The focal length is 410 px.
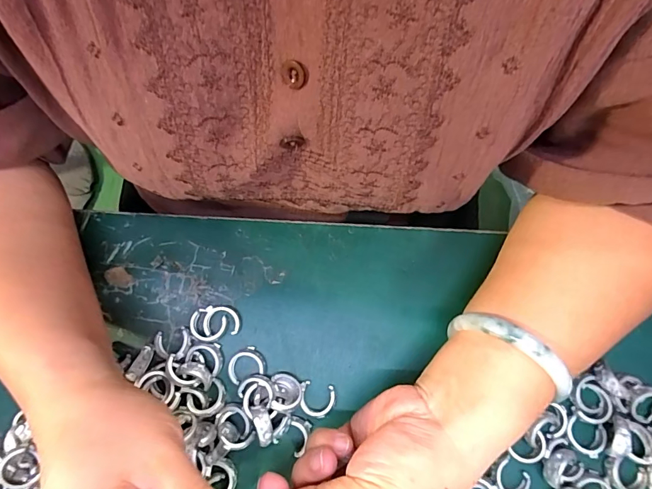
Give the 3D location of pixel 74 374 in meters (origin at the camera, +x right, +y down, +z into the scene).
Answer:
(-0.118, 0.061, 0.190)

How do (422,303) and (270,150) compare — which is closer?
(270,150)

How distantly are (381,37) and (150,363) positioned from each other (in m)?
0.247

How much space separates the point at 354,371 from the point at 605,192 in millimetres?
182

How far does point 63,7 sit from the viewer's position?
0.579ft

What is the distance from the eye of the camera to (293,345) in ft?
0.940

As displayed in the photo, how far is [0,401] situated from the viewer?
27.7 cm

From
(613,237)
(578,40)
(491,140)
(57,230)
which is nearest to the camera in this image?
(578,40)

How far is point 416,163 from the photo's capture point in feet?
0.711

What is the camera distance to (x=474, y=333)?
23.0cm

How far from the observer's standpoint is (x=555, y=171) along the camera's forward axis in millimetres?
236

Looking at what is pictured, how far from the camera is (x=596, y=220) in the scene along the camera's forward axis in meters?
0.234

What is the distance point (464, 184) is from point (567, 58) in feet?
0.261

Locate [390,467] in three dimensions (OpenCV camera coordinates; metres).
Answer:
(0.029, 0.102, 0.189)

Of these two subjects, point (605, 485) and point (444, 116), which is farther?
point (605, 485)

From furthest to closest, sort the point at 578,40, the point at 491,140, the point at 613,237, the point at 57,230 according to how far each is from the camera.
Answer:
the point at 57,230 > the point at 613,237 > the point at 491,140 > the point at 578,40

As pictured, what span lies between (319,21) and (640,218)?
19.9cm

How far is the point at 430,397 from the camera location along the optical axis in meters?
0.218

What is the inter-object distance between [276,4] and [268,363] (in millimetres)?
215

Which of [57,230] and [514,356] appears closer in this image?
[514,356]

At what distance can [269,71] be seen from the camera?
19.9 cm

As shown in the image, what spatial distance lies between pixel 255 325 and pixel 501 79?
21.0 cm

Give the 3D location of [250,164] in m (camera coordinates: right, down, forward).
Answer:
(-0.043, -0.045, 0.232)
